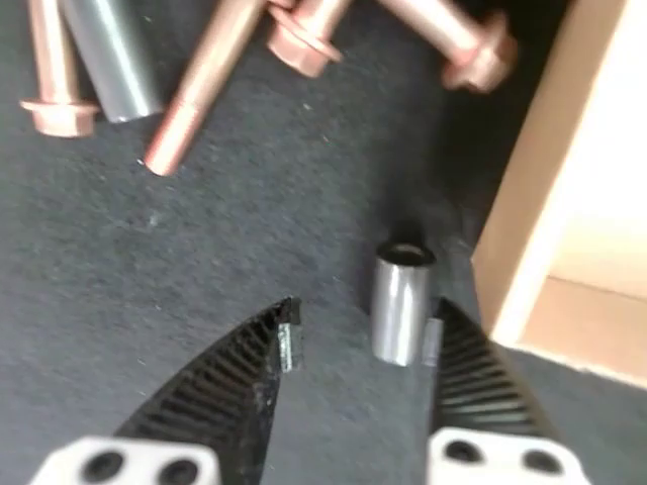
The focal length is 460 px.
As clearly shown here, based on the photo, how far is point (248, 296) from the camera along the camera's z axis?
0.579ft

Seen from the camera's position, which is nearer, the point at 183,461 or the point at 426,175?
the point at 183,461

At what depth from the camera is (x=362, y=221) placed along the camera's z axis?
0.521ft

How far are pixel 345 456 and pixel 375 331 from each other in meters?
0.08

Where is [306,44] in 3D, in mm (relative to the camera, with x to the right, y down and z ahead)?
(-3, -54, 130)

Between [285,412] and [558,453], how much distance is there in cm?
14.2

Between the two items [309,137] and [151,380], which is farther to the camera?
[151,380]

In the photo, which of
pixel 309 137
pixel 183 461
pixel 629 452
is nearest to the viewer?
pixel 183 461

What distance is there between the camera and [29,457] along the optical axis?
0.23 meters

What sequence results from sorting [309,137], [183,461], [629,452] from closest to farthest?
[183,461] < [309,137] < [629,452]

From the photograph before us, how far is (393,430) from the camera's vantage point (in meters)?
0.20

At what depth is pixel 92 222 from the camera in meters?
0.17

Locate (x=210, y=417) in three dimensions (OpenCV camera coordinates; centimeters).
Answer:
(-2.1, 3.5, 8.9)

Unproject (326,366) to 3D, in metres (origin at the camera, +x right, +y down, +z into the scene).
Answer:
(0.003, 0.053, 0.187)

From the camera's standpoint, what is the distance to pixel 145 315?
0.19 meters

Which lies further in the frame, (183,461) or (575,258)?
(575,258)

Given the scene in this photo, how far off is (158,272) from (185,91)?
0.229 ft

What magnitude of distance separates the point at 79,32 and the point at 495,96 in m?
0.13

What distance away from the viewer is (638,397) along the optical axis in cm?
17.6

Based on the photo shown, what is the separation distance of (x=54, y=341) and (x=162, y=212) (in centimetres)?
8.3

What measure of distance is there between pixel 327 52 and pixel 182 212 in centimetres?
7.5

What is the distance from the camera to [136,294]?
0.18 meters

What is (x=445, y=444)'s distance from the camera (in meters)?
0.08
